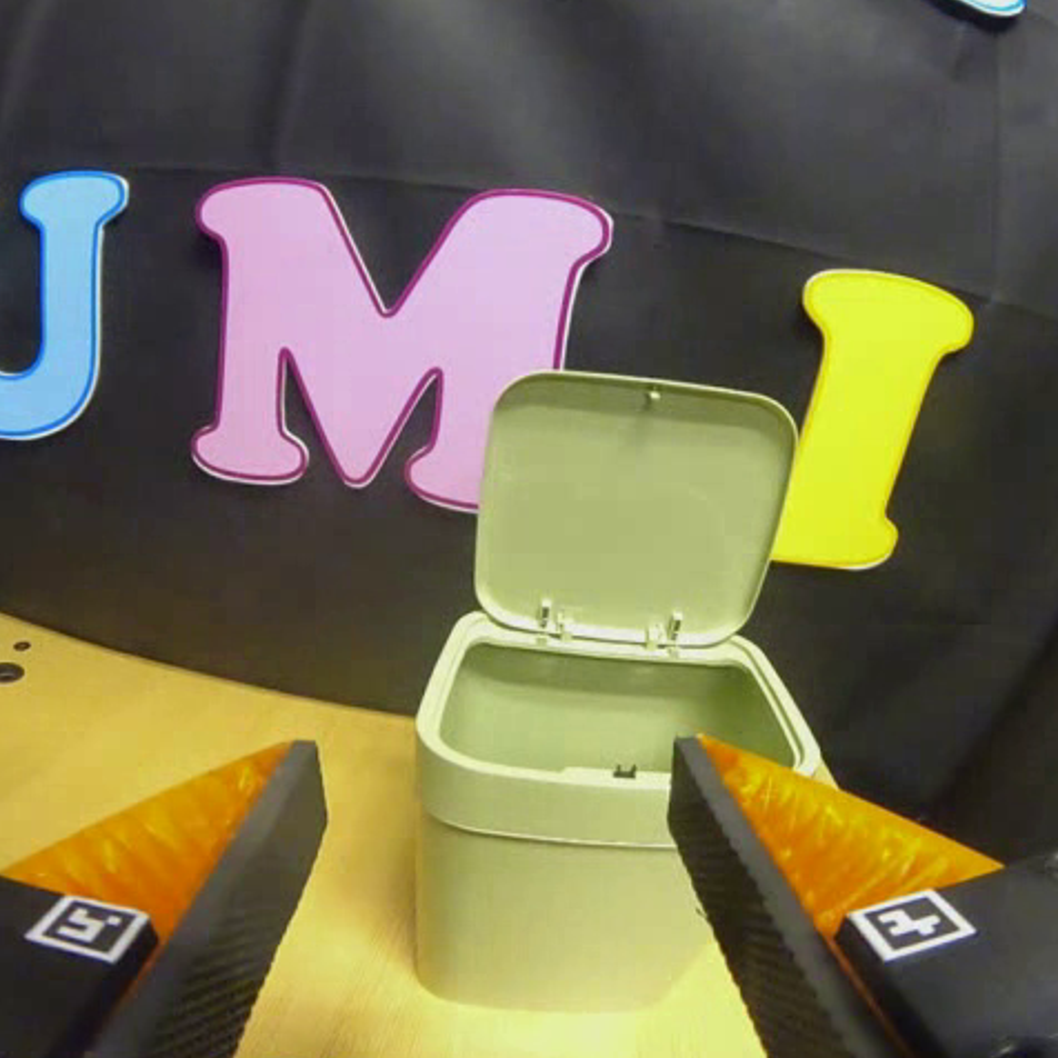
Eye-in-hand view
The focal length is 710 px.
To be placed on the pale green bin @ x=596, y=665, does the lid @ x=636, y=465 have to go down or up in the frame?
down
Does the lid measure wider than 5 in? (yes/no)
yes
